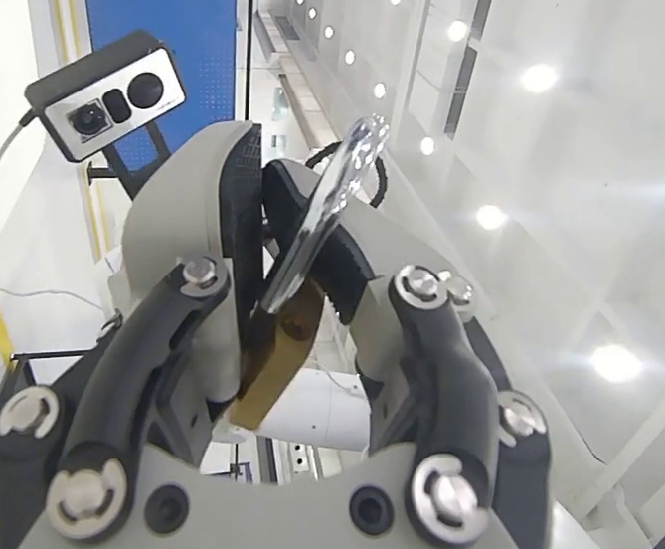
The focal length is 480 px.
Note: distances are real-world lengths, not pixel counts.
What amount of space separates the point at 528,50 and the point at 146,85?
336.85 inches

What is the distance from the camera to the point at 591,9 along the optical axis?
243.30 inches

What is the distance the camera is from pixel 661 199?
5.982 metres

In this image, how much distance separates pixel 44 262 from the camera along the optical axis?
2.323 m

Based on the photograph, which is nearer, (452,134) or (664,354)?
(664,354)

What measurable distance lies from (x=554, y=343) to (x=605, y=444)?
1.458 meters

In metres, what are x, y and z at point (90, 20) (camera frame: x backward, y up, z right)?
(-2.437, 1.474, -1.421)

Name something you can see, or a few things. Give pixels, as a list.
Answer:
- little gold lock (276, 366)
- silver key (336, 194)

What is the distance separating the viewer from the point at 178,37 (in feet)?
8.429

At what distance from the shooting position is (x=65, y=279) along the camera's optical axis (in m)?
2.676

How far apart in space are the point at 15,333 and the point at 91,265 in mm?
1307

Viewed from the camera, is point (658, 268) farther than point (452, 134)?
No

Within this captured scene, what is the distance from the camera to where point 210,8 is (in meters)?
2.497

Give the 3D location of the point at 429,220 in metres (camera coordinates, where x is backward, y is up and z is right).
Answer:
(-9.976, 1.117, 1.992)

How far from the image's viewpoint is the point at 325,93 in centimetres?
1060.4

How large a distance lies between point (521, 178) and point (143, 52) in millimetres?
8596

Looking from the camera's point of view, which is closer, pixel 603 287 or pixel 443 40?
pixel 603 287

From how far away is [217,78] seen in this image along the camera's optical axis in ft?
9.078
